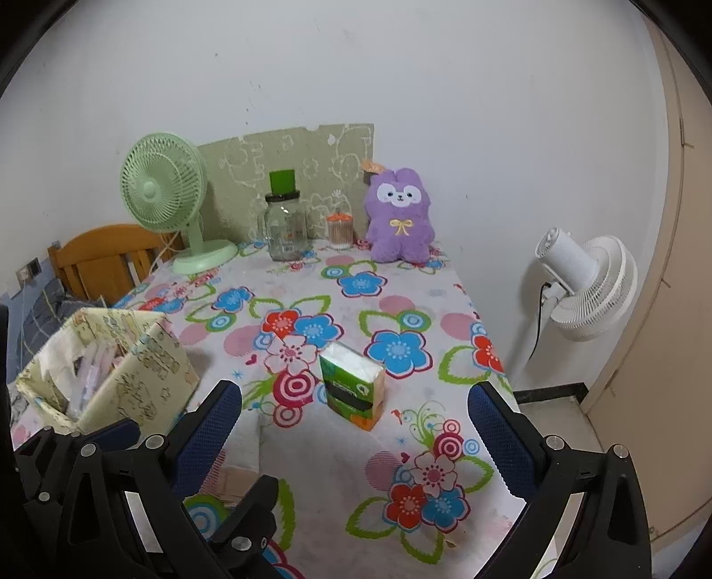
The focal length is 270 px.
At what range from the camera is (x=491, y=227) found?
619 mm

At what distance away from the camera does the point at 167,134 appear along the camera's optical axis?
0.34 m

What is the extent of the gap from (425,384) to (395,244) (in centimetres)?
30.8

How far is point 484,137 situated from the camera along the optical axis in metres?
0.50

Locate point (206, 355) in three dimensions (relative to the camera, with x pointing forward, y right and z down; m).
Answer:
(0.313, -0.190, 0.064)

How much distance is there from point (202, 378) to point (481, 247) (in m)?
0.68

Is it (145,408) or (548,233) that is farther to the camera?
(548,233)

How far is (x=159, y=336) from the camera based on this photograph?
0.686 ft

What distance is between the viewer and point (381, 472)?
19.2cm

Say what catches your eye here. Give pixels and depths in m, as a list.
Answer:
- green tissue pack (352, 383): 0.200 m

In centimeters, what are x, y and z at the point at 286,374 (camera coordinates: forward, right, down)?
(28.8, -7.4, 7.6)

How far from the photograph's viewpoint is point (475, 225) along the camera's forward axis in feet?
2.03

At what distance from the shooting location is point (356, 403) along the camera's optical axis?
0.21 metres

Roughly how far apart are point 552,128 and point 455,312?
0.59m

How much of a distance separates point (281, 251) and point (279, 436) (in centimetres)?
39.1

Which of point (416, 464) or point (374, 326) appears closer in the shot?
point (416, 464)

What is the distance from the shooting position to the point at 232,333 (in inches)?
13.82

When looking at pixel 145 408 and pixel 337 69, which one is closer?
pixel 145 408
